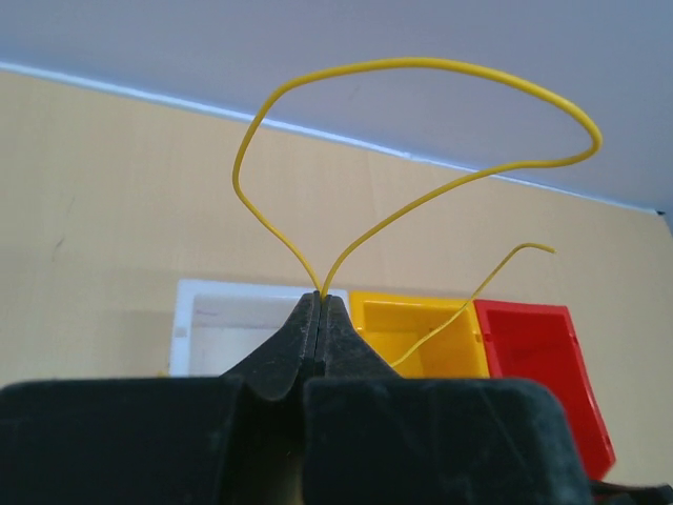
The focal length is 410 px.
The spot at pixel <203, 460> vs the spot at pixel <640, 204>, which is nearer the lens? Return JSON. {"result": "spot at pixel <203, 460>"}
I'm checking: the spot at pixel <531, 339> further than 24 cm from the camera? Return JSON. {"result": true}
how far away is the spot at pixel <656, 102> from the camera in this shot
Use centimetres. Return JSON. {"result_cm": 47.2}
